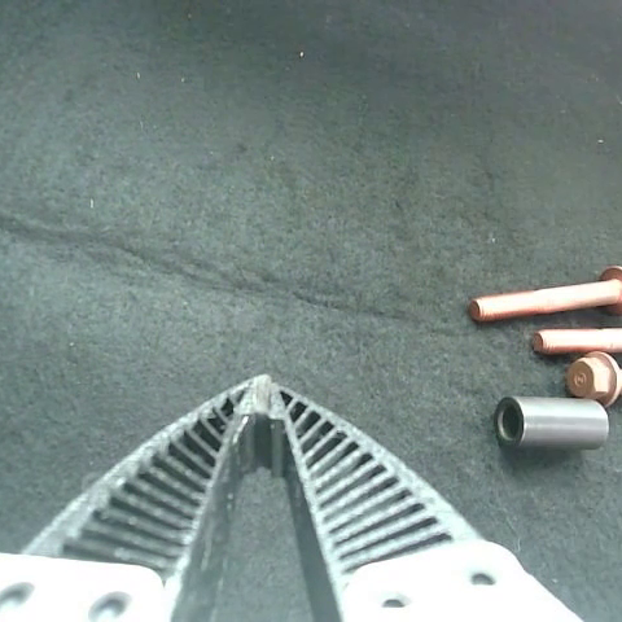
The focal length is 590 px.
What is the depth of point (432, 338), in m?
0.212
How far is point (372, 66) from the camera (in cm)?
26.6
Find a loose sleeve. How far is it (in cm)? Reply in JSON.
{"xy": [550, 423], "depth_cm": 19.0}
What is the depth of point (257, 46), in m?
0.253
